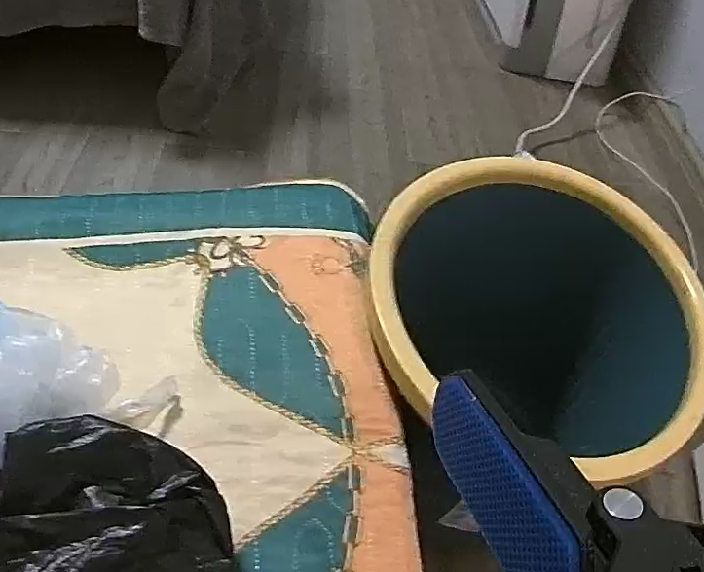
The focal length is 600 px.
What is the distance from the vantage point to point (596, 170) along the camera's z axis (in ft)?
2.959

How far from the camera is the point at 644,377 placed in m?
0.429

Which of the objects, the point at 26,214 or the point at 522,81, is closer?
the point at 26,214

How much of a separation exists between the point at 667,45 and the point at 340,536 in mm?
1016

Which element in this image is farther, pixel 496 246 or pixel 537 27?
pixel 537 27

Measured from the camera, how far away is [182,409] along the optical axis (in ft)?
1.048

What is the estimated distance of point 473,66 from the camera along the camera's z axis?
1.058 meters

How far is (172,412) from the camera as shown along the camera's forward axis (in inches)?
12.52

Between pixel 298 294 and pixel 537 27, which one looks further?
pixel 537 27

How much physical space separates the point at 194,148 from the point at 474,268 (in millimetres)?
491

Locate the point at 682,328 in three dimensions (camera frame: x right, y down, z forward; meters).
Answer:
(0.246, 0.037, 0.392)

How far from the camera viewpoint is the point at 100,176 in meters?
0.752

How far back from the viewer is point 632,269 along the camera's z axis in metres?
0.443

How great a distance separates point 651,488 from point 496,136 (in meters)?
0.577

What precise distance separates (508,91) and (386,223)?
0.744 meters

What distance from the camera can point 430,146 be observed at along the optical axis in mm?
882

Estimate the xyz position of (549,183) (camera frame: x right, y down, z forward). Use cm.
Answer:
(15.8, -7.5, 44.9)

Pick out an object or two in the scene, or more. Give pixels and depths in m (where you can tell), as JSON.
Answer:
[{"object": "yellow-rimmed teal bin", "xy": [551, 311], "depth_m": 0.516}, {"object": "crumpled black bag", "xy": [113, 564], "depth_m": 0.217}, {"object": "cable", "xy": [600, 117]}, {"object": "patterned cushion", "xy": [298, 360], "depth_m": 0.347}, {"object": "clear plastic bag", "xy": [16, 360]}]
